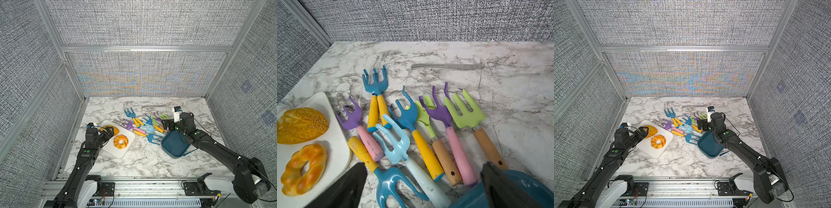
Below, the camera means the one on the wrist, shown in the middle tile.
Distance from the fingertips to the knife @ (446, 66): 33.9 cm.
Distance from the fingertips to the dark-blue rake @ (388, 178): 20.2 cm.
